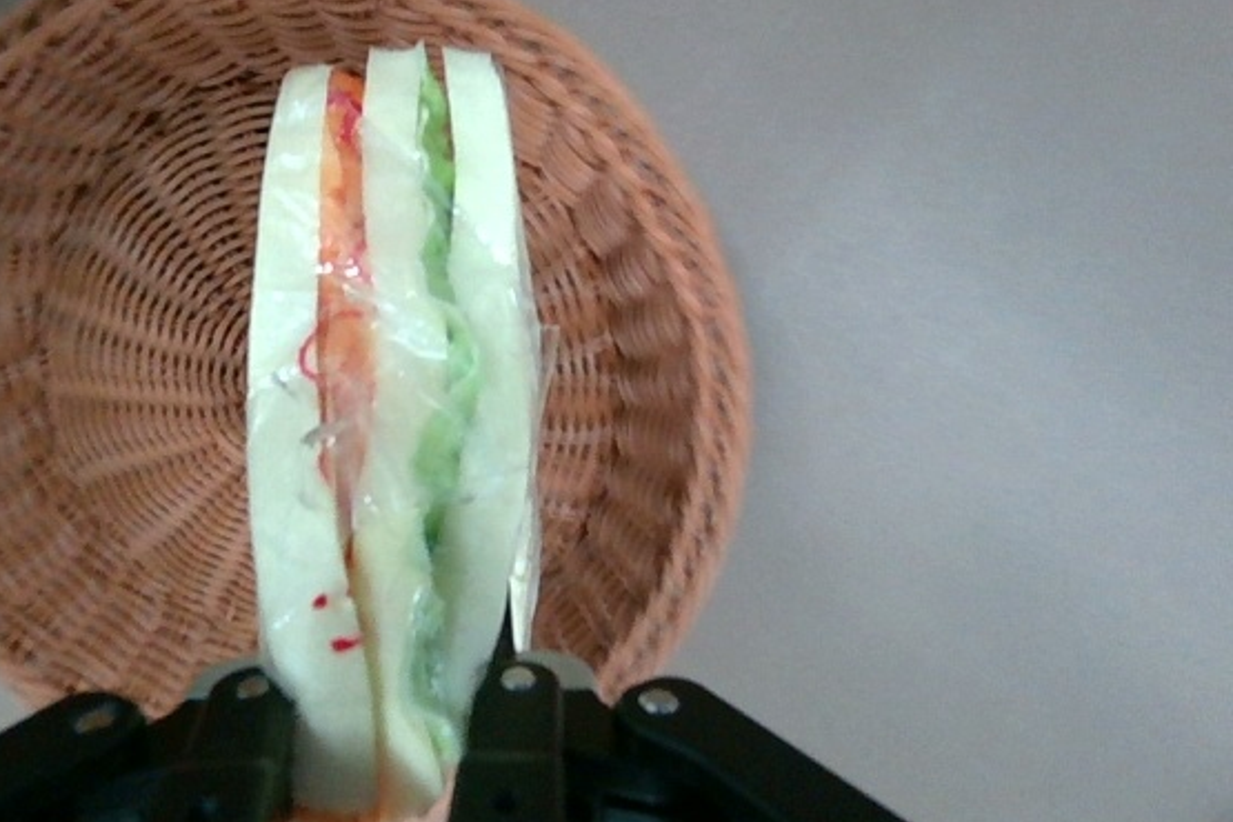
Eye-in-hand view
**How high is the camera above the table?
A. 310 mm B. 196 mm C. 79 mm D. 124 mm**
A.

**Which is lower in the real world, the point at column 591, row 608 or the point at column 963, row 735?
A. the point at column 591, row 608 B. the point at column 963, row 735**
B.

